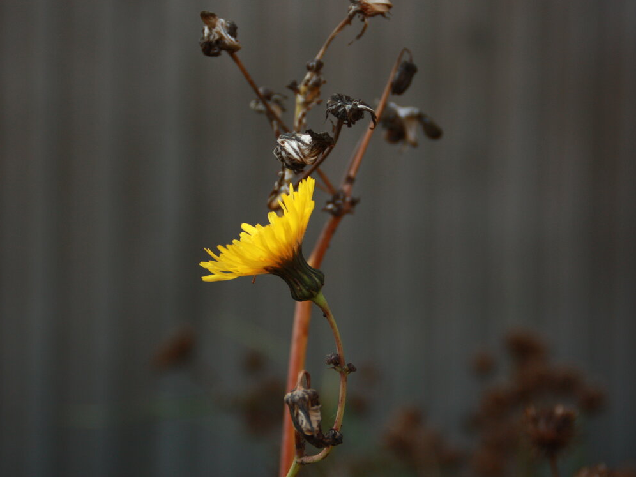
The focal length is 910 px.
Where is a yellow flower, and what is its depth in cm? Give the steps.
Position in the image: (272, 247)
Edges: (205, 281), (313, 204)
Size in pixels = √((313 - 205)² + (281 - 204)²) = 133 px
Actual size ≈ 2.9 cm
Depth = focal length · actual size / size in pixels = 910 · 2.9 / 133 = 19.8 cm
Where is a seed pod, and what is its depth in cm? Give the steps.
Position in the image: (310, 417)
Edges: (293, 389), (328, 446)
Size in pixels = √((328 - 293)² + (446 - 389)²) = 67 px
Actual size ≈ 1.4 cm
Depth = focal length · actual size / size in pixels = 910 · 1.4 / 67 = 19.0 cm
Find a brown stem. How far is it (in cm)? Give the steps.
Position in the image: (368, 132)
Edges: (344, 192), (404, 50)
Size in pixels = √((404 - 344)² + (192 - 50)²) = 154 px
Actual size ≈ 3.8 cm
Depth = focal length · actual size / size in pixels = 910 · 3.8 / 154 = 22.5 cm
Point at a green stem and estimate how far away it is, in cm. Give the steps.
Position in the image: (340, 354)
Edges: (320, 291), (341, 427)
Size in pixels = √((341 - 320)² + (427 - 291)²) = 138 px
Actual size ≈ 2.9 cm
Depth = focal length · actual size / size in pixels = 910 · 2.9 / 138 = 19.1 cm
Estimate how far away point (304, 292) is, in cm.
20.1
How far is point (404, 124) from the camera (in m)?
0.246
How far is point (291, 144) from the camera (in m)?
0.196
